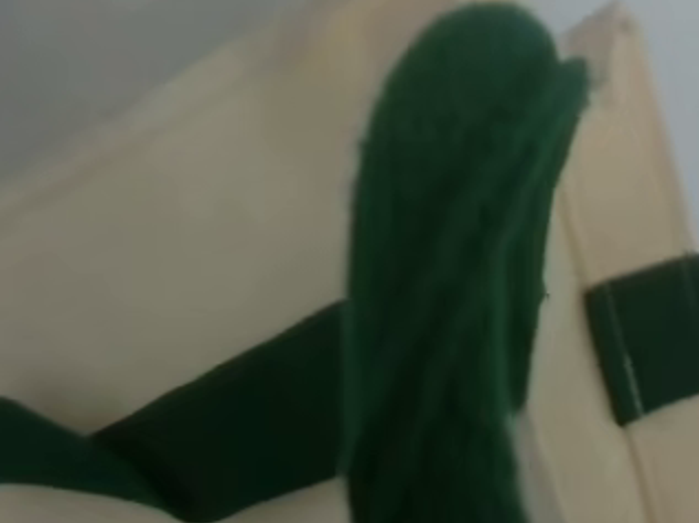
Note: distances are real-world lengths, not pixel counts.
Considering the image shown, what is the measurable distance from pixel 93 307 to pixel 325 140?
0.091m

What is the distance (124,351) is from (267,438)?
0.190 ft

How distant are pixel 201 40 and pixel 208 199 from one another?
0.241 feet

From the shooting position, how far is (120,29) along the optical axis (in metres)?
0.481

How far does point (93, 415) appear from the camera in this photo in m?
0.421

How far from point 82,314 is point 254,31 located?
4.83 inches

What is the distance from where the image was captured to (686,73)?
49.1 cm

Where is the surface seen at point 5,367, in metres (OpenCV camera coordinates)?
(-0.109, 0.034, 0.430)

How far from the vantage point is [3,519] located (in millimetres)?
416

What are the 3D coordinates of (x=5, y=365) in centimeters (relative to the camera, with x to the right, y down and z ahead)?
(-10.9, 3.3, 43.1)

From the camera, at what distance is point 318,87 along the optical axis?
442 millimetres

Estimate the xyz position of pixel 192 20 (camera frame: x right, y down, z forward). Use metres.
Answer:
(-0.055, -0.085, 0.484)

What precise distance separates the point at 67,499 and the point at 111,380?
0.039 m

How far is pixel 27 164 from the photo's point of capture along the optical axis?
46.1cm

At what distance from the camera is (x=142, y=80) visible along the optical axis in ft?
1.559

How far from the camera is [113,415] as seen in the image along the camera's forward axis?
41.9 cm

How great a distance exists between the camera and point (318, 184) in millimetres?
432
